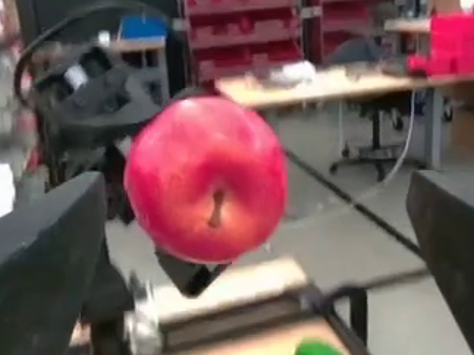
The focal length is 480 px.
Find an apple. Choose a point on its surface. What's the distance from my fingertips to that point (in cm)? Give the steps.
Where the fingertips would meet: at (256, 189), depth ~ 10.9 cm
Apple: at (206, 162), depth ~ 20.9 cm
Ahead = object depth - fingertip depth = 20.9 - 10.9 = 10.0 cm
Right of the fingertips ~ -1.2 cm
Down from the fingertips ~ 0.5 cm
Straight-line distance = sqrt(ahead**2 + right**2 + down**2) = sqrt(10.0**2 + (-1.2)**2 + 0.5**2) = 10.1 cm
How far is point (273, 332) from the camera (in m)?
0.797
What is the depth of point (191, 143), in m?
0.215
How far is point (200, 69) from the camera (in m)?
4.531
